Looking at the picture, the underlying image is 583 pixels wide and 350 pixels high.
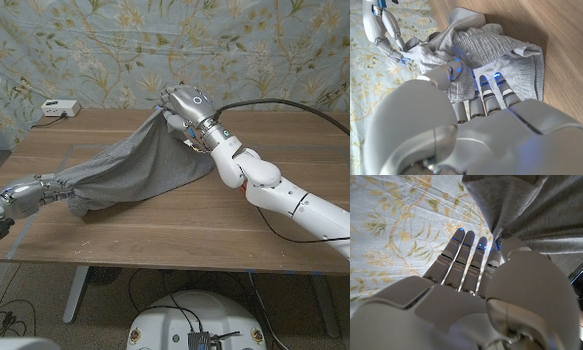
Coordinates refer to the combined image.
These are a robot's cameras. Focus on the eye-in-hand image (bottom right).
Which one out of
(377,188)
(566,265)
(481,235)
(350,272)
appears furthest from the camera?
(566,265)

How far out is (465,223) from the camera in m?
0.55

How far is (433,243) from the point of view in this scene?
525 mm

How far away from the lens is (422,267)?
565 millimetres

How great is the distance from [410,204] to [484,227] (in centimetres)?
37.1

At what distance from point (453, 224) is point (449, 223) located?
2.2cm

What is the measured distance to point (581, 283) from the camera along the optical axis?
1.28 metres

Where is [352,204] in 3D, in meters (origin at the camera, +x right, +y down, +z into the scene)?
(-0.327, -0.153, 0.348)

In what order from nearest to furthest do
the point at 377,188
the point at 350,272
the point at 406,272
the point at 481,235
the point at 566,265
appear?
1. the point at 377,188
2. the point at 350,272
3. the point at 406,272
4. the point at 481,235
5. the point at 566,265

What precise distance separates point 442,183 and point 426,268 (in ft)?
1.17

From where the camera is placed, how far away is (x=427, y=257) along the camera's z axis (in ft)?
1.81

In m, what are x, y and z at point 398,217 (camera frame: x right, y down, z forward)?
(-0.242, -0.147, 0.414)

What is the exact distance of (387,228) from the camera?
16.40 inches

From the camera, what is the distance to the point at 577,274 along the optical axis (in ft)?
4.17

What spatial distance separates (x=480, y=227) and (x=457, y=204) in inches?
7.19

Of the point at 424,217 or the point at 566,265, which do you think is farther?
the point at 566,265

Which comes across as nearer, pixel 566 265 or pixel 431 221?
pixel 431 221

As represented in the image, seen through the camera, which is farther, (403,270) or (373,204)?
(403,270)

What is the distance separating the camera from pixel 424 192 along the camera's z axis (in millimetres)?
410

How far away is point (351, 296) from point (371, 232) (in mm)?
280

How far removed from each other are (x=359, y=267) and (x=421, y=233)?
0.814ft

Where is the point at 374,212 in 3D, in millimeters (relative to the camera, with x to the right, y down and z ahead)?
(-293, -146, 377)

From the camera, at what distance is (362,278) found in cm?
46.3
